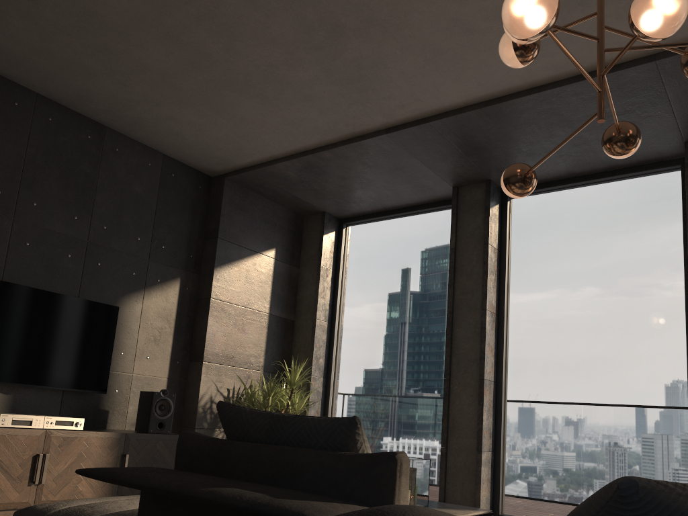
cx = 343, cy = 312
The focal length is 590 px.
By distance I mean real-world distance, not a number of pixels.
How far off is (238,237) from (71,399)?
2.18 m

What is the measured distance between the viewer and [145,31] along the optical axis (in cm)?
372

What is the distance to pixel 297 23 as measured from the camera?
3526mm

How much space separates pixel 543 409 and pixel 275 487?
401 centimetres

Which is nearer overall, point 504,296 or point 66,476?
point 66,476

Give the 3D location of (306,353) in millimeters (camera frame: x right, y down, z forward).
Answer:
(-397, 433, 6313)

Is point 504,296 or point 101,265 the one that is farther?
point 504,296

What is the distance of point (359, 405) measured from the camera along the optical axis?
6107mm

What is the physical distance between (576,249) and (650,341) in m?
0.98

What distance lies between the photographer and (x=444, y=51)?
368 cm

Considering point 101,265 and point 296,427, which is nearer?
point 296,427

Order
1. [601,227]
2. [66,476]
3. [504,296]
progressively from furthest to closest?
[504,296], [601,227], [66,476]

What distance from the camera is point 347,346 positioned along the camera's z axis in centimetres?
634

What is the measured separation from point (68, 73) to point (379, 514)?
4.31 meters

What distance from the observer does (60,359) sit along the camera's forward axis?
14.8 feet

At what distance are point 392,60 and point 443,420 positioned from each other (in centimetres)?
296

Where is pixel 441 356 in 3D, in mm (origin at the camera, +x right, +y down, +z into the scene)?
(930, 419, 5647)

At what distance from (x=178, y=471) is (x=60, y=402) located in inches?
134

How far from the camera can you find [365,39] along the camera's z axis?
11.9ft

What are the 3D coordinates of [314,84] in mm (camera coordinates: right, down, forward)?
(-209, -1596, 4152)

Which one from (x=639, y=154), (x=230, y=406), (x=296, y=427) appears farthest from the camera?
(x=639, y=154)

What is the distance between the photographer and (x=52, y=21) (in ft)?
12.1

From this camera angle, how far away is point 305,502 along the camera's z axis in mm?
1246
